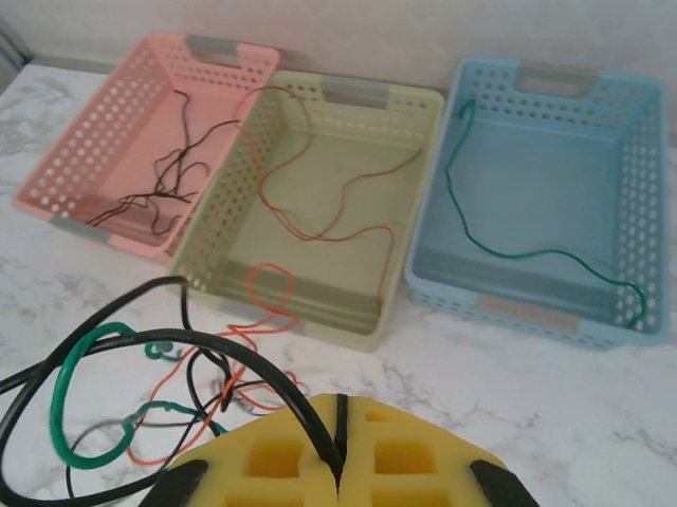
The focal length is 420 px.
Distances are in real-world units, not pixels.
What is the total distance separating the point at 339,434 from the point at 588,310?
42.1 centimetres

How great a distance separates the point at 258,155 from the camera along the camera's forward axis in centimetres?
50.1

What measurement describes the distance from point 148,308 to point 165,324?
1.21 inches

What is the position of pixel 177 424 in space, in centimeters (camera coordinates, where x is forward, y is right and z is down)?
(40.9, -15.9, 16.5)

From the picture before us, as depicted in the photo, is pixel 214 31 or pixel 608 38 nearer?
pixel 608 38

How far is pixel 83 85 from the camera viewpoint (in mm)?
654

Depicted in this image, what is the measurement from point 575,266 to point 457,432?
0.21 meters

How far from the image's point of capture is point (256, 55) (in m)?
0.52

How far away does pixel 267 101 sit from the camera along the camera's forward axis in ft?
1.62

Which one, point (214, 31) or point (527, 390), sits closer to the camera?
point (527, 390)

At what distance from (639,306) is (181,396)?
0.43 meters

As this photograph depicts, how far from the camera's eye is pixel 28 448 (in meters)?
0.41

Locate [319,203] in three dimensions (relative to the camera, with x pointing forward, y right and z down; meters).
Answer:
(0.500, -0.022, -0.064)

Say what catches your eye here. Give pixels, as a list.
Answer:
- brown wire (323, 237)
- teal-green wire (530, 254)

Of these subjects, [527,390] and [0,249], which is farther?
[0,249]

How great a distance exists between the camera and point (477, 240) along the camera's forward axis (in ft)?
1.50

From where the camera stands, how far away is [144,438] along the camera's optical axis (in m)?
0.41

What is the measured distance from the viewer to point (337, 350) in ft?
1.39
